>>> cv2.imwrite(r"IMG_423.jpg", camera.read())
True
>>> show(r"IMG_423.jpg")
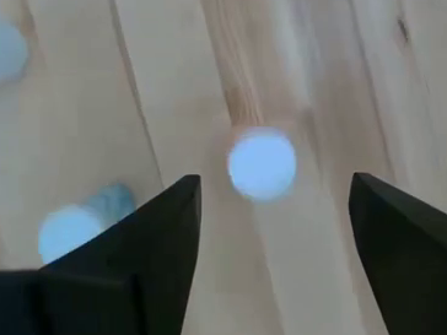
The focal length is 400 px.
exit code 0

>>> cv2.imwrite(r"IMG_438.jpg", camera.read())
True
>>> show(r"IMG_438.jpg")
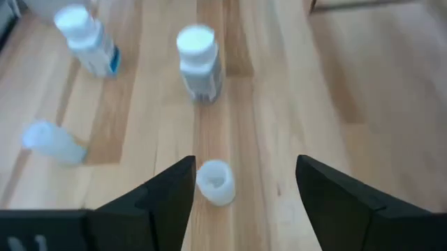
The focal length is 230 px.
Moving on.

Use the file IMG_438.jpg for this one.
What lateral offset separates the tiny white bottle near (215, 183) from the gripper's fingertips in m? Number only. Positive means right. -0.02
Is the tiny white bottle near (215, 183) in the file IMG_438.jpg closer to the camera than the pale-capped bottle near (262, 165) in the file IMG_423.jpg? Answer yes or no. No.
